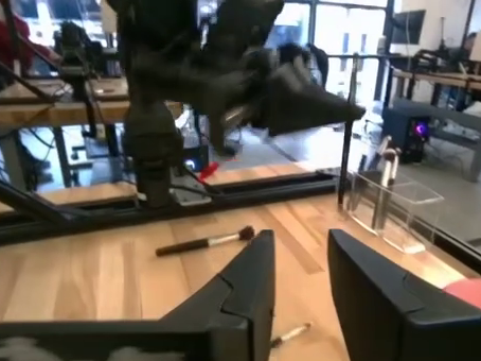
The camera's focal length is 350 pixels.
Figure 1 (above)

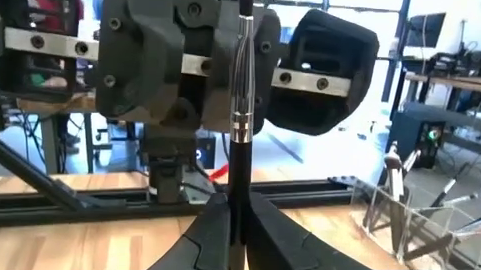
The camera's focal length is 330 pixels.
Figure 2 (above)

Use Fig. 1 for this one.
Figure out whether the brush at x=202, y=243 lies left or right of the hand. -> left
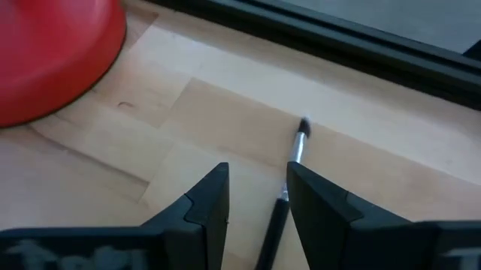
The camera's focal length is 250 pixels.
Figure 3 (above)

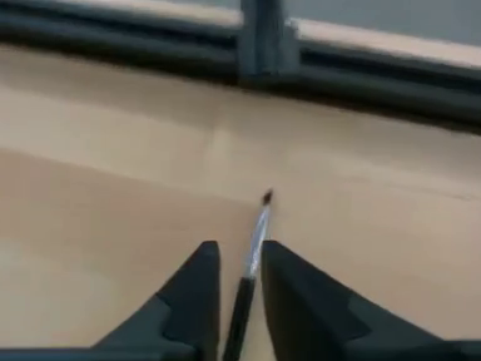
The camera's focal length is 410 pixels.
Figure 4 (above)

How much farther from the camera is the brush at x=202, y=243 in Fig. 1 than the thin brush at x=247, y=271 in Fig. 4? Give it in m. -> 0.309 meters
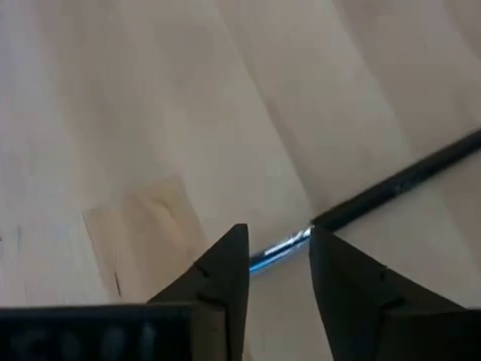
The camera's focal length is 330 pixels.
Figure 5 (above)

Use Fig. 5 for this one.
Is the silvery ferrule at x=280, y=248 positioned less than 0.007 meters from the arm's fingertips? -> no
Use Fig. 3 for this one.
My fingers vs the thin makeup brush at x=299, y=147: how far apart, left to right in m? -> 0.025 meters to the right
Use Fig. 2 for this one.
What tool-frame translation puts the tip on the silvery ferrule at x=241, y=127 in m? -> 0.002 meters to the left, 0.029 meters up, 0.003 meters back
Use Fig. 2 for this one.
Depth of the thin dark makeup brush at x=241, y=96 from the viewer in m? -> 0.094 meters
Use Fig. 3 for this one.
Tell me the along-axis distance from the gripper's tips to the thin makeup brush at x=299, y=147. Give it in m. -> 0.037 meters
